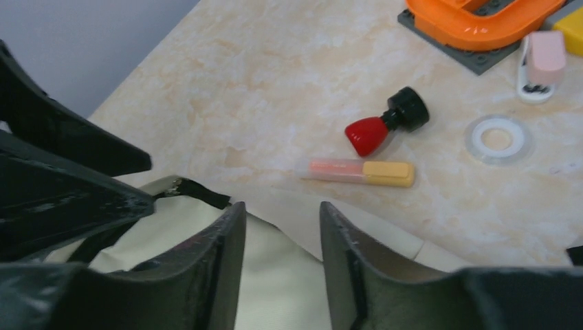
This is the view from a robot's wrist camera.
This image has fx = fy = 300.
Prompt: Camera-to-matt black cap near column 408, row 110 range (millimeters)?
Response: 276 mm

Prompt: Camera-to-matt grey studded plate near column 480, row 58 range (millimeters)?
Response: 300 mm

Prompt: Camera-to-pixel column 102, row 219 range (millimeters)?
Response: 166 mm

